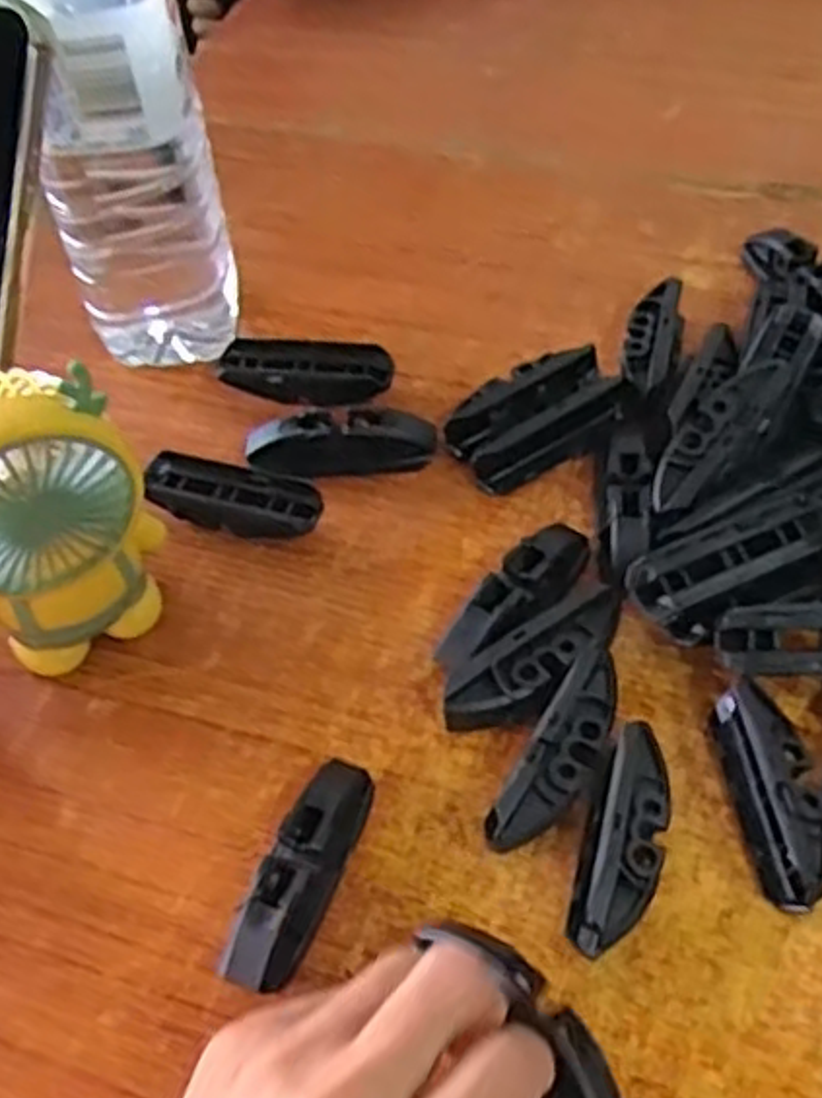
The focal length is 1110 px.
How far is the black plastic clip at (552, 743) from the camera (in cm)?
34.6
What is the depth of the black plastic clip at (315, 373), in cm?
46.0
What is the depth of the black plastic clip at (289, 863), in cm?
32.9
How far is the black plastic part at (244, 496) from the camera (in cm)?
41.8
